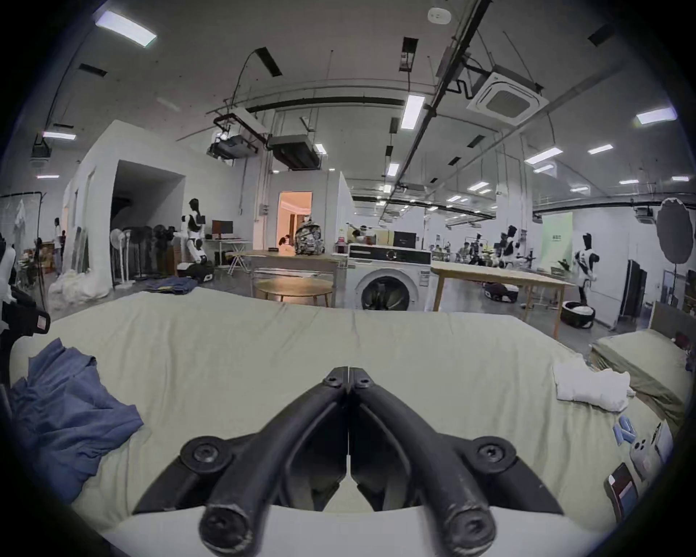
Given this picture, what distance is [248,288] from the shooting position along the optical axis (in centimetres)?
322.9

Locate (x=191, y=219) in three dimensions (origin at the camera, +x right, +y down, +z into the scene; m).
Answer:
(-2.775, -1.048, 2.884)

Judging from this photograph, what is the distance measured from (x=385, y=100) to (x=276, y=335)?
4.33 m

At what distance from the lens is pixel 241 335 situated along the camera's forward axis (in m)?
0.56

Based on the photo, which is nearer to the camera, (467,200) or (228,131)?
(228,131)

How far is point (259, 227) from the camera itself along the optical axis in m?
5.96

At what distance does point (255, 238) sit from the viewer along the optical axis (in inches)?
229.18

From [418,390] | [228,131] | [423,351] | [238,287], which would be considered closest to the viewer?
[418,390]

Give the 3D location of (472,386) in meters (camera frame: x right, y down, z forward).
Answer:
(0.290, 0.249, 0.380)

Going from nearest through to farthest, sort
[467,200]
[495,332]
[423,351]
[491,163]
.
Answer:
[423,351], [495,332], [491,163], [467,200]

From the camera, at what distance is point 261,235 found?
6116 millimetres

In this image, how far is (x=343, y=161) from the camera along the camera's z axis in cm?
782.3

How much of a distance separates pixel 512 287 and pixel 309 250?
13.246ft

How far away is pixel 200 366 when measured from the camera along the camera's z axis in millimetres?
373

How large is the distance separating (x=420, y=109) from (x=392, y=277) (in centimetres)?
345.8

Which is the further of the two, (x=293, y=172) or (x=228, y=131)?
(x=293, y=172)

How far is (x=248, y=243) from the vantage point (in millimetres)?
5259

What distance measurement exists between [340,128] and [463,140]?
466.5 cm

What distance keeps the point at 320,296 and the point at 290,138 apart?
4.81 metres

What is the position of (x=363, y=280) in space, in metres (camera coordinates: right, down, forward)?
(0.107, 0.010, 1.419)

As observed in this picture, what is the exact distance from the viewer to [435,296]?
58.06 inches

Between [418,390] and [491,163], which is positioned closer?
[418,390]

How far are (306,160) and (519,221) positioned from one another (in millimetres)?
6729
